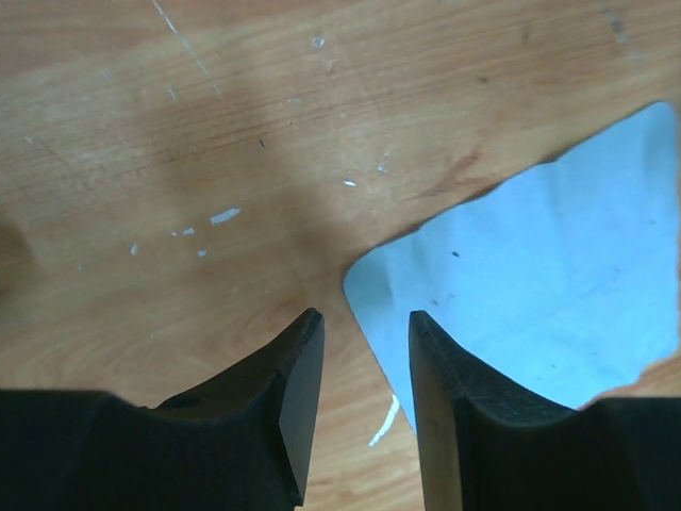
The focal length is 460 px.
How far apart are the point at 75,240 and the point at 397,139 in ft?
0.311

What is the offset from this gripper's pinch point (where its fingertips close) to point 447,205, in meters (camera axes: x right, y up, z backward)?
(0.028, 0.037, -0.005)

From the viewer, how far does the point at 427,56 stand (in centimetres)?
13.2

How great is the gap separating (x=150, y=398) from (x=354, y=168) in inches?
3.95

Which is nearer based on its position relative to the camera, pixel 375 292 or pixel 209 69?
pixel 209 69

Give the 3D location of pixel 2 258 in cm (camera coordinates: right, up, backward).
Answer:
(-8.8, -0.1, -12.4)

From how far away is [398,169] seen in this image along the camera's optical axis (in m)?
0.144

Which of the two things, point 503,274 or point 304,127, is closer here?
point 304,127

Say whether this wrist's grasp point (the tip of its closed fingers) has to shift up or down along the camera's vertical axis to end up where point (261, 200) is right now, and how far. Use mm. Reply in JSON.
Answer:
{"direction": "up", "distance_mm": 36}

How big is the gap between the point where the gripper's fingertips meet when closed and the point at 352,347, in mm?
23

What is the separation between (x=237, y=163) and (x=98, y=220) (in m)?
0.040

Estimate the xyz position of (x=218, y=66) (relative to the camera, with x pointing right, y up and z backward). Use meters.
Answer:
(-0.031, 0.048, -0.119)

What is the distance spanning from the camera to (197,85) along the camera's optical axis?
0.392 feet

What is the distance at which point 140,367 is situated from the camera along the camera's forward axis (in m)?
0.148

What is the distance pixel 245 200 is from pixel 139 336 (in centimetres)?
5.4

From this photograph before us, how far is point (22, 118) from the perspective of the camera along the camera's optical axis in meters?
0.113

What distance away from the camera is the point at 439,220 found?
0.510ft

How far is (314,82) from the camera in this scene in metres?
0.127

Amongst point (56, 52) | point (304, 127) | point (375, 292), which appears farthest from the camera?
point (375, 292)

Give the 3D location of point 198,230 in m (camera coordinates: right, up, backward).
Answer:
(-0.041, 0.007, -0.135)

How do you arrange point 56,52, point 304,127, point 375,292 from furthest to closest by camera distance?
1. point 375,292
2. point 304,127
3. point 56,52

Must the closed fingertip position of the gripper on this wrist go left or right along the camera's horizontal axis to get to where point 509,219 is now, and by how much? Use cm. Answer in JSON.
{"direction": "right", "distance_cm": 5.3}

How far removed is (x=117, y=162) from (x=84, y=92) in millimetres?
18

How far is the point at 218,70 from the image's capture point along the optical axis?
4.70 inches

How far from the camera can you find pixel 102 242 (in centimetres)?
12.9

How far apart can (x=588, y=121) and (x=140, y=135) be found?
143 millimetres
